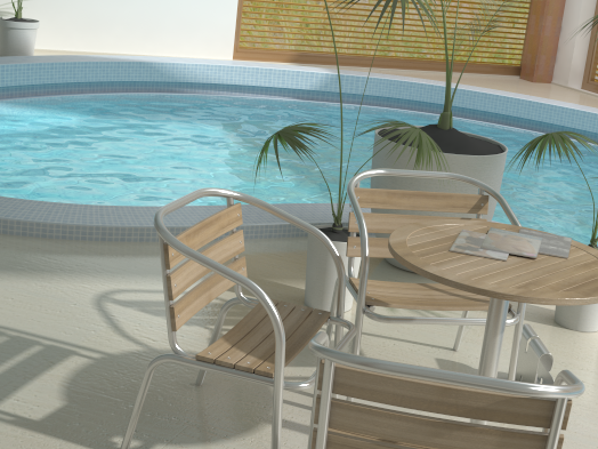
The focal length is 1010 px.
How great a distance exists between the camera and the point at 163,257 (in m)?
2.88

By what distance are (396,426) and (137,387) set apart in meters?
1.48

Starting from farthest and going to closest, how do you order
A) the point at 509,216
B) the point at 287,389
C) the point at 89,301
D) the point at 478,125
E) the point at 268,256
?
1. the point at 478,125
2. the point at 268,256
3. the point at 89,301
4. the point at 509,216
5. the point at 287,389

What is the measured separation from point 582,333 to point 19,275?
2.45 m

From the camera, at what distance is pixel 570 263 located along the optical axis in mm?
2942

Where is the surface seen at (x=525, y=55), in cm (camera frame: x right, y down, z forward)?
(295, -220, 1302)

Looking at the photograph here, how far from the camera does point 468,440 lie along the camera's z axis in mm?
2204

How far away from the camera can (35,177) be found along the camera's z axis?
6875 millimetres

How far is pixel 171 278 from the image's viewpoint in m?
2.88

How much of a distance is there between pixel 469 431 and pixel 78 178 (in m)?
5.18

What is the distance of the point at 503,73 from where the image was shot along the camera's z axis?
13250 millimetres

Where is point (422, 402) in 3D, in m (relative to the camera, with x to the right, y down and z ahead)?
(0.27, 0.38, 2.18)

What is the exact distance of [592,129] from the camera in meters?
10.4

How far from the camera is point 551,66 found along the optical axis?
509 inches

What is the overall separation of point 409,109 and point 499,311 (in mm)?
8478

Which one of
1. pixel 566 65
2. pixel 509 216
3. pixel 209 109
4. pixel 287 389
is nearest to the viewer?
pixel 287 389

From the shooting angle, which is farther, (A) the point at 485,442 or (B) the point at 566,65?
(B) the point at 566,65

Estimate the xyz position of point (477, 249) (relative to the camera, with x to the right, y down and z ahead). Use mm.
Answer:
(524, 73, 2955)

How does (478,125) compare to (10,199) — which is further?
(478,125)

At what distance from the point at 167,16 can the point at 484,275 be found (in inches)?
350

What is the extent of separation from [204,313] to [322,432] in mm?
1996

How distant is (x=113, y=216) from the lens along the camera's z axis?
5.07 m

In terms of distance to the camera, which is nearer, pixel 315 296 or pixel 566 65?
pixel 315 296
